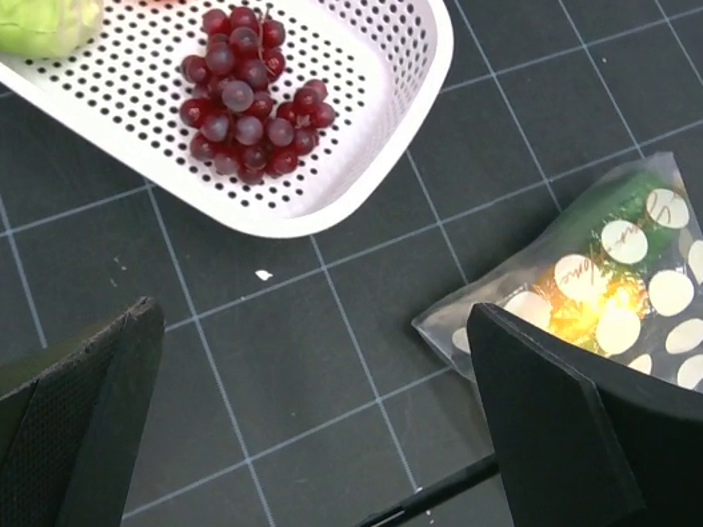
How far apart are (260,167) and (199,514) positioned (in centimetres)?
24.7

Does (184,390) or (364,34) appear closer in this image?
(184,390)

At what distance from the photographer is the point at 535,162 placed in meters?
0.466

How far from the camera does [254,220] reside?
31.7cm

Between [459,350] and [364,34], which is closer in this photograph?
[459,350]

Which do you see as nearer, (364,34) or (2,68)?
(2,68)

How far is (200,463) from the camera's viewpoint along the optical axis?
1.197 ft

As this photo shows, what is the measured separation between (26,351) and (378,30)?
364mm

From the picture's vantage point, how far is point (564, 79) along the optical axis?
49.0 centimetres

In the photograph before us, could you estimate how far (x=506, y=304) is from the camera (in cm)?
33.6

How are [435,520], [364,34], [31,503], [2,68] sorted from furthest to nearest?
[364,34] > [435,520] > [2,68] > [31,503]

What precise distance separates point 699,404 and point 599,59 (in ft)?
1.677

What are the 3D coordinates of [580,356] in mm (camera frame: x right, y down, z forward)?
(44, 18, 103)

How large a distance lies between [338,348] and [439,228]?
0.426ft

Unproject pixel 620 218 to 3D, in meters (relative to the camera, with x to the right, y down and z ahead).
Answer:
(0.177, -0.030, 0.349)

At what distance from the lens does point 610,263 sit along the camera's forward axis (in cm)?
33.8

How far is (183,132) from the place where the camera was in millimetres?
409

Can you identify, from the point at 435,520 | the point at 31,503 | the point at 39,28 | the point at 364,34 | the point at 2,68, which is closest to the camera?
the point at 31,503

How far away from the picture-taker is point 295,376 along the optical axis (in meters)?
0.389

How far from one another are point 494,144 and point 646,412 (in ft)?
1.367

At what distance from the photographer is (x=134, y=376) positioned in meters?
0.124

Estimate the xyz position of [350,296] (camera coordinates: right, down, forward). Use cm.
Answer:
(-0.1, 2.6, 41.0)

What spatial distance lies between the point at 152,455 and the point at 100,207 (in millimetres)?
185
